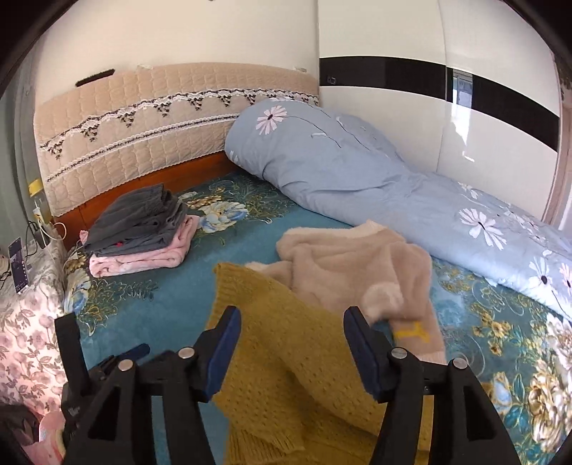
Checking the point at (172, 327) against the point at (126, 223), the farther from the camera turns out to be the point at (126, 223).
In the real scene, the point at (252, 171) and the point at (313, 389) are separated by 83.9 centimeters, point to point.
How much farther the point at (326, 229) is than the point at (313, 389) from the camera: 36.6 centimeters.
